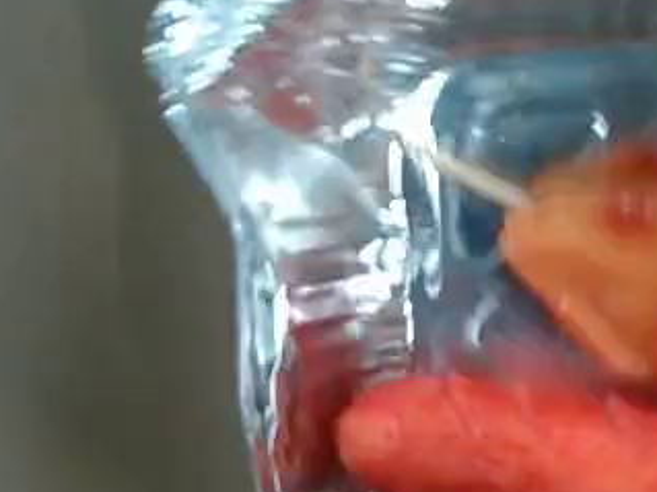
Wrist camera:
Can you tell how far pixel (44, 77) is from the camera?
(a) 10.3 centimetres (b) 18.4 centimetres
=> (b)
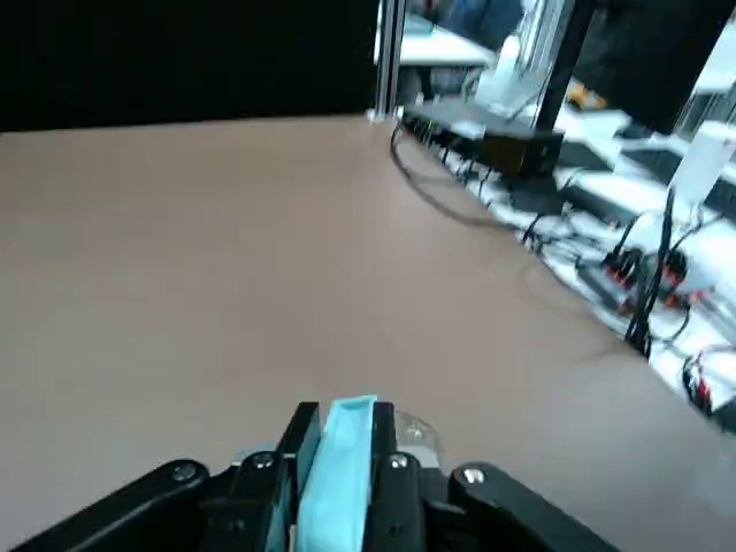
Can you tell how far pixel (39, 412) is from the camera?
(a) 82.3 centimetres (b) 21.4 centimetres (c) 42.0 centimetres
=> (c)
